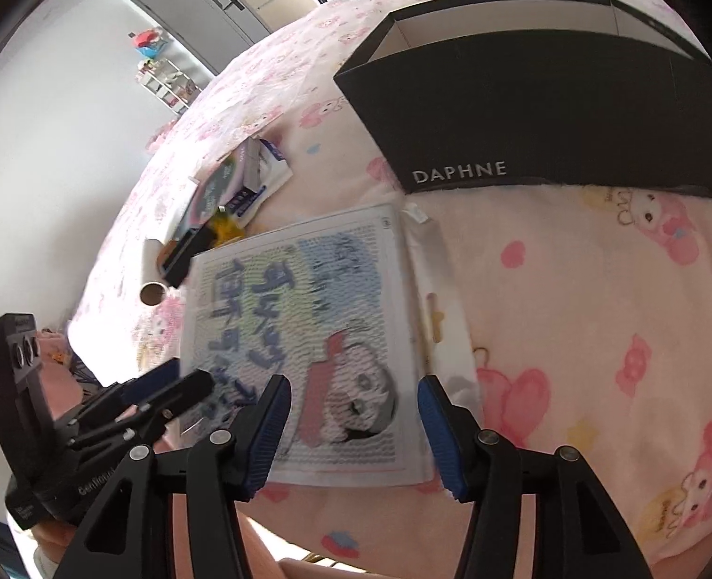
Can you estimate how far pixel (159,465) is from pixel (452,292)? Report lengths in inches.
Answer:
6.2 in
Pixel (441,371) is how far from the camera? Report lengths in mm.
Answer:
Pixel (441,371) sits about 138 mm away.
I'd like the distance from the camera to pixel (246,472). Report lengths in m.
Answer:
That's 0.062 m.
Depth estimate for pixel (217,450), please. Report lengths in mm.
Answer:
65 mm or so.
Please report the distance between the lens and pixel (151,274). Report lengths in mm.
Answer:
Approximately 296 mm.
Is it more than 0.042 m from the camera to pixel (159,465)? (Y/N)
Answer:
Y
